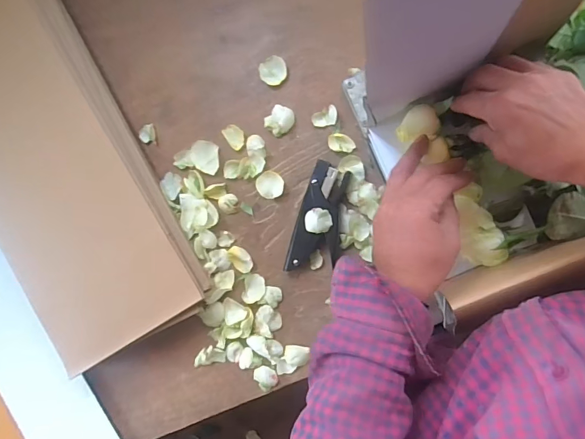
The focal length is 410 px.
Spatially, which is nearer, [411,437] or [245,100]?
[411,437]

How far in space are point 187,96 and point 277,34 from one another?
0.152m

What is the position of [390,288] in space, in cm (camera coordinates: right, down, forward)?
(7.9, 5.6, 32.3)

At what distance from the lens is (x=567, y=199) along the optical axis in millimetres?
341

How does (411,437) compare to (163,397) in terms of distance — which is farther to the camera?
(163,397)

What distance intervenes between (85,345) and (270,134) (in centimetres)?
35.8

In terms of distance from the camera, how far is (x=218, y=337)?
0.567 m

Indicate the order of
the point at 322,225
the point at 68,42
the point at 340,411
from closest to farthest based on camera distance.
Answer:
1. the point at 340,411
2. the point at 322,225
3. the point at 68,42

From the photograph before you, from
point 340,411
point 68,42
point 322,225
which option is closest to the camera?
point 340,411

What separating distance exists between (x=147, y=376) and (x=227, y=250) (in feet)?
0.707

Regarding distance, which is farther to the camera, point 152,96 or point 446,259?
point 152,96

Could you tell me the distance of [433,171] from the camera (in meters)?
0.366

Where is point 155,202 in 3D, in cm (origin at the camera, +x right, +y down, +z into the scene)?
(-17.8, -2.2, 54.9)

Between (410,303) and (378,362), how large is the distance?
0.053 metres

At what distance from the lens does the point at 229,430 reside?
1272 millimetres

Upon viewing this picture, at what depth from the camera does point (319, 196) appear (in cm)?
52.7

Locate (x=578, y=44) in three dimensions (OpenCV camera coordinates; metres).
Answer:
(0.278, -0.170, 0.374)

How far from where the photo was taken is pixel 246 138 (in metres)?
0.561

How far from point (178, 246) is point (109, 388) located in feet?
0.774

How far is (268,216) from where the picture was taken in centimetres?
56.3

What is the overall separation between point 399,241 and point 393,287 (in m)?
0.040

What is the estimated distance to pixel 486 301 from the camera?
1.127 feet

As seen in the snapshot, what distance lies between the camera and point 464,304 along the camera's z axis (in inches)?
13.73
